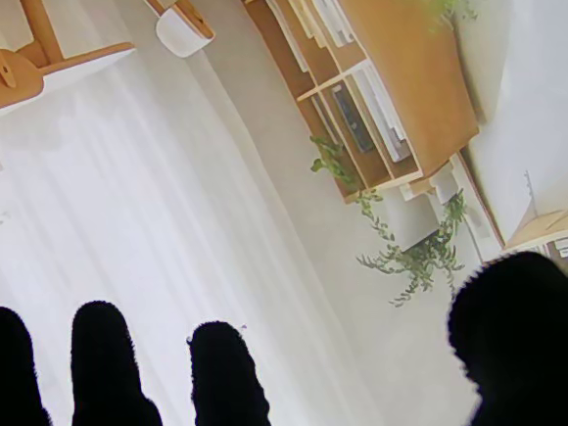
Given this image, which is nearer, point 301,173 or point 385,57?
point 301,173

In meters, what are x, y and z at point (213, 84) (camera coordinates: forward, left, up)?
(0.519, 0.070, 0.123)

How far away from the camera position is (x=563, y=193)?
832 mm

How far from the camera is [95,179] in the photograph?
1.454 feet

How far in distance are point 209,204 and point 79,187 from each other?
0.119 m

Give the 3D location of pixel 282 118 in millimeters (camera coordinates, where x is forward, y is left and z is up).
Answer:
(547, 5, 92)

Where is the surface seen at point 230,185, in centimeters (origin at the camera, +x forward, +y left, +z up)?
(50.5, 5.1, 2.6)

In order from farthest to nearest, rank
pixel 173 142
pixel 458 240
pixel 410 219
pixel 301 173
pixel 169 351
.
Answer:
pixel 458 240, pixel 410 219, pixel 301 173, pixel 173 142, pixel 169 351

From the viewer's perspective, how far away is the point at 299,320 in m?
0.514

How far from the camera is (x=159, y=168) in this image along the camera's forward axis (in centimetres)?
47.5

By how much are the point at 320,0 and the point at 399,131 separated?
162 millimetres

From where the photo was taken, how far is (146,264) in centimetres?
45.2

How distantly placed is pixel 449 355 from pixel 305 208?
0.731 feet

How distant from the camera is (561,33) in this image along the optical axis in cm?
82.5

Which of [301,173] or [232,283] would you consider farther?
[301,173]

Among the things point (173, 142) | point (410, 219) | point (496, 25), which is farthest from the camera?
point (496, 25)

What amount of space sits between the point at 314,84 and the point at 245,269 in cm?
20.9

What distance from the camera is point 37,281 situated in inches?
15.92

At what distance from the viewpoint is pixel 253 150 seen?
20.61 inches

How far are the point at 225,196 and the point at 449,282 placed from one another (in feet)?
0.885

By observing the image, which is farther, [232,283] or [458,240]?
[458,240]

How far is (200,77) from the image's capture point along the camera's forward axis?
514 millimetres

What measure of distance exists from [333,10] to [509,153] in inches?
11.77
